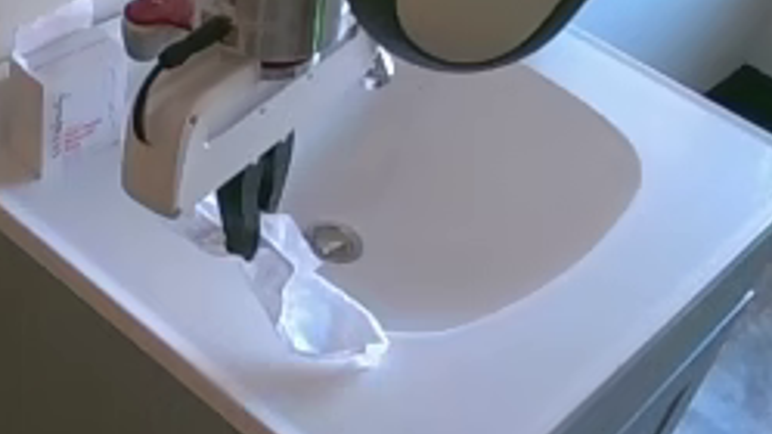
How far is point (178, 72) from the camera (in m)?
0.623
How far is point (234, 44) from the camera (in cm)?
63.8
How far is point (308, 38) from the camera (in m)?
0.636
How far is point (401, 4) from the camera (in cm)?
51.2
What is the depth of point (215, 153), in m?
0.664
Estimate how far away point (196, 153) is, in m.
0.648
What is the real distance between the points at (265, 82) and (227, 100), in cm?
3.6
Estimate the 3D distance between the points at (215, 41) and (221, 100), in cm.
3.1
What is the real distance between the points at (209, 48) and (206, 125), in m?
0.041
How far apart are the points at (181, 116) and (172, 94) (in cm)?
1.2
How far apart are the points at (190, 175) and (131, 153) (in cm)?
3.3
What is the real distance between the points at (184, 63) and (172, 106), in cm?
2.4
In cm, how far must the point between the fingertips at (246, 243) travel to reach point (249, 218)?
4.3
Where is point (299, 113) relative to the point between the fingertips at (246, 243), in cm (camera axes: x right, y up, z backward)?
3.1, 7.5, 7.4
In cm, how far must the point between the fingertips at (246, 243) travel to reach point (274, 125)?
11.4
